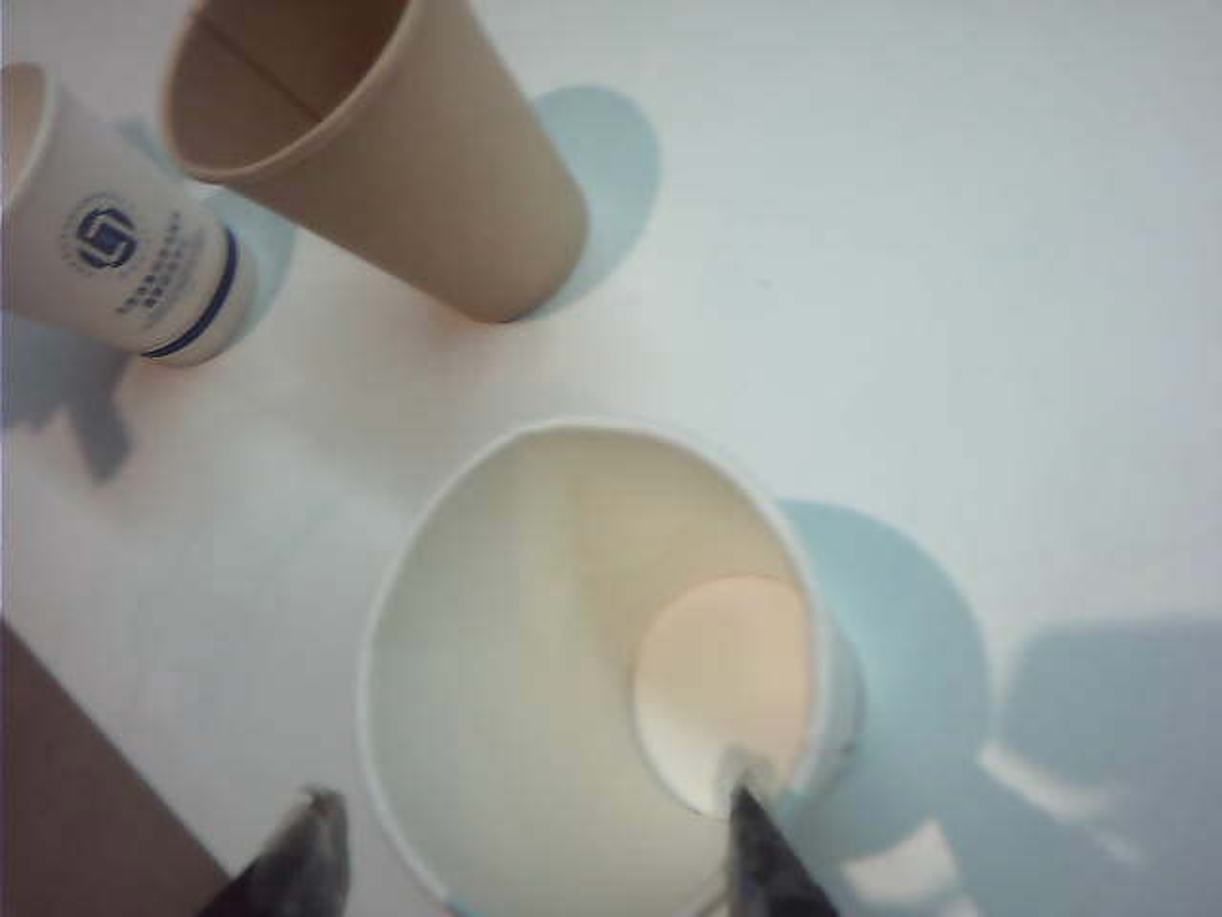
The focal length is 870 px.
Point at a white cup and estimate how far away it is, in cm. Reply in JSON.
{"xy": [117, 258], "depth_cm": 25.9}
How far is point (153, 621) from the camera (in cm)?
28.5
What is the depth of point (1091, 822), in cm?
16.2
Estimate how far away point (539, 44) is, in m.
0.29
